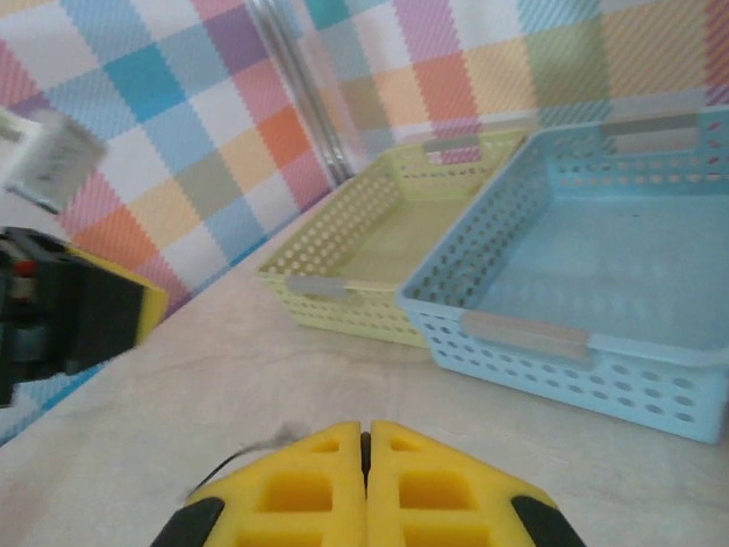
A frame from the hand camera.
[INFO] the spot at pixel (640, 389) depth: 257 mm
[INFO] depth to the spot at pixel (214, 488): 67 mm
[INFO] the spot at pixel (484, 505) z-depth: 61 mm
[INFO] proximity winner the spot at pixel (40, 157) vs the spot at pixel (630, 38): the spot at pixel (40, 157)
